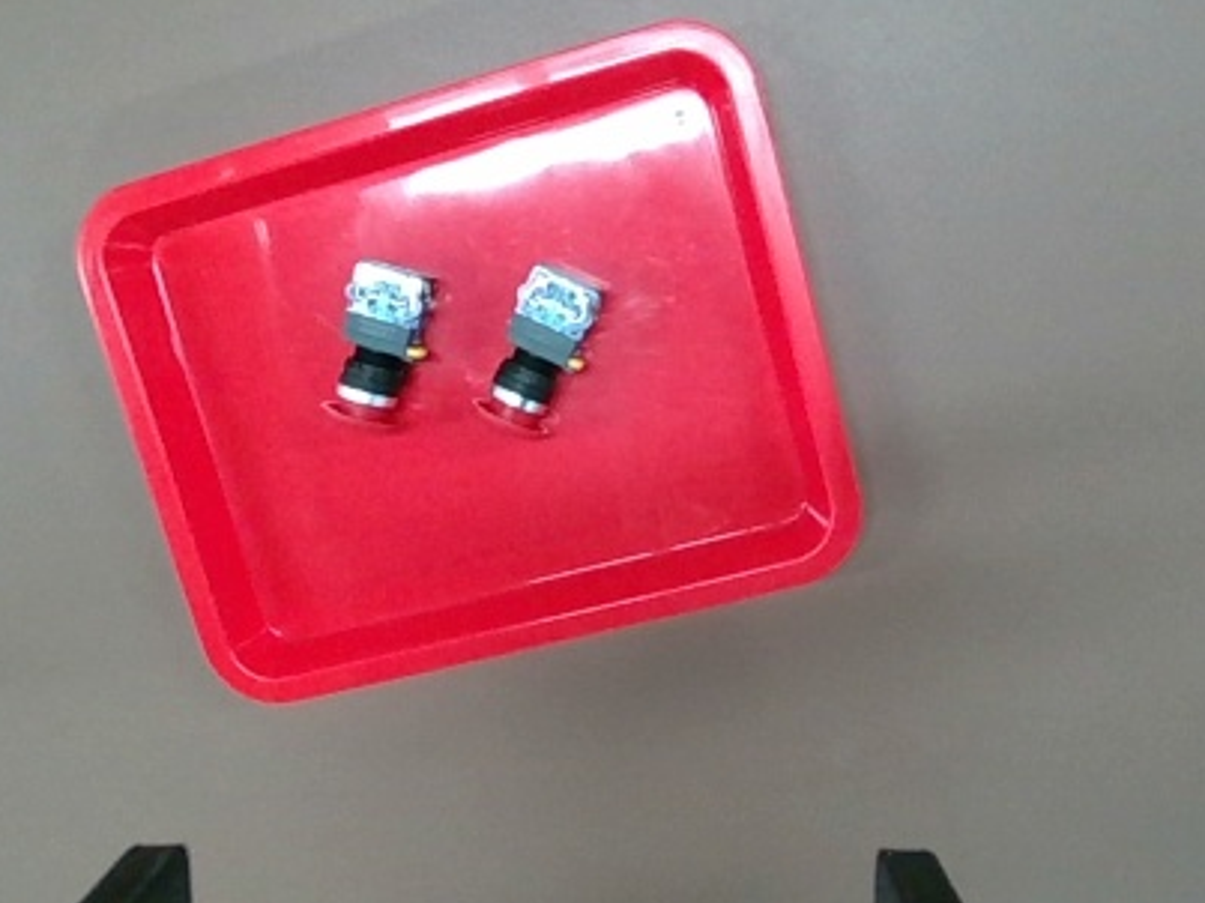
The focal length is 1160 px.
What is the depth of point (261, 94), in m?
0.56
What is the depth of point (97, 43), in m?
0.56
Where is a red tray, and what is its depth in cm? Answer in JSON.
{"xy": [345, 551], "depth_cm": 59.6}
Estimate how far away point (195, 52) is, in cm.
56.0
